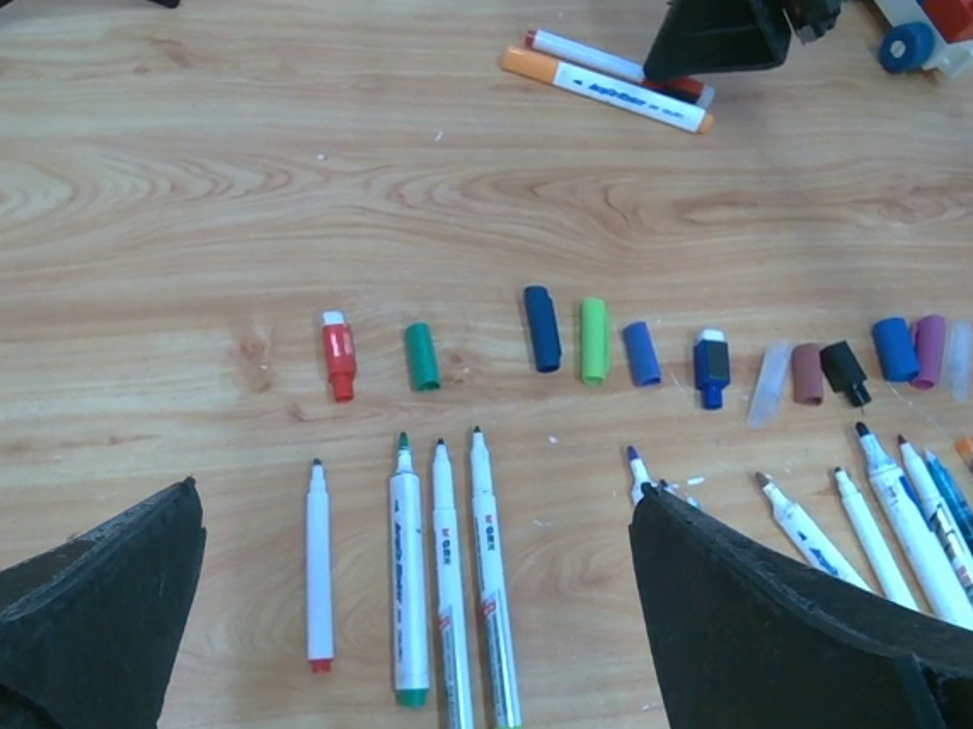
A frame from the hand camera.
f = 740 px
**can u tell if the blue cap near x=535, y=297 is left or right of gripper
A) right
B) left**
A

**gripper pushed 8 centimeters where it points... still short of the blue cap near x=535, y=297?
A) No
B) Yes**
B

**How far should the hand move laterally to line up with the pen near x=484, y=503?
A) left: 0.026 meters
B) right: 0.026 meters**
B

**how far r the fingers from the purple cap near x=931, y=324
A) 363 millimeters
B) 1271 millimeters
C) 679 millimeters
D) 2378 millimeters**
A

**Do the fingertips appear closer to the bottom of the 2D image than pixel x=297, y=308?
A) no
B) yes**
B

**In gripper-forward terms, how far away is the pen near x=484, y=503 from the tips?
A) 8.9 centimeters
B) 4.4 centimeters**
A

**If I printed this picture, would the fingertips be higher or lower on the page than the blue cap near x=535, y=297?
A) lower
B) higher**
A

